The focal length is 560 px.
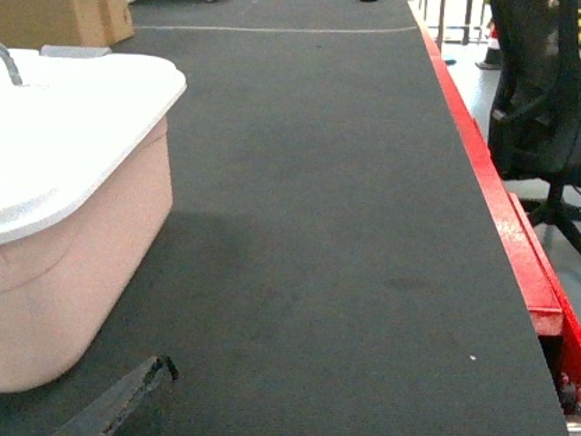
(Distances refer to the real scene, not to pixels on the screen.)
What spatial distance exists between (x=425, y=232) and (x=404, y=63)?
0.712m

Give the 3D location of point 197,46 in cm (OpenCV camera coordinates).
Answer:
(-21.5, -40.1, 136.4)

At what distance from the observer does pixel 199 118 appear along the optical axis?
0.914 meters

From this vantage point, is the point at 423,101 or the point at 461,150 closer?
the point at 461,150

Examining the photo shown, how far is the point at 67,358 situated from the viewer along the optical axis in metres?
0.388

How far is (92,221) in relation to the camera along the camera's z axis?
40.1cm

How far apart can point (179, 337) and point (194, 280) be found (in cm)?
7.8

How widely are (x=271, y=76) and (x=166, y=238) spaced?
0.625m

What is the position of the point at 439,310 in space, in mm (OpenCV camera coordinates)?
(122, 77, 450)

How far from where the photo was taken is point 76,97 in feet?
1.503

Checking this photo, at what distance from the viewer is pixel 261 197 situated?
65.6 cm

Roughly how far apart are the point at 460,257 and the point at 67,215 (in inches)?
13.55

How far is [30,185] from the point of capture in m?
0.322

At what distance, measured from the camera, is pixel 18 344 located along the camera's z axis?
0.358 m

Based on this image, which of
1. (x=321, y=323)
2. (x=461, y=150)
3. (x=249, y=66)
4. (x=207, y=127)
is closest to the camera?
(x=321, y=323)

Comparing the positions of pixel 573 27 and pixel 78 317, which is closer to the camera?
pixel 78 317

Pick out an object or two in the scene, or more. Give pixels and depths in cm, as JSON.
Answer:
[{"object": "box", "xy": [21, 291], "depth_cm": 33.8}, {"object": "red rail", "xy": [503, 235], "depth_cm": 56.0}, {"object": "black office chair", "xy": [557, 109], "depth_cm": 159.0}]

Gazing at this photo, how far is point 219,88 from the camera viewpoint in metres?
1.050
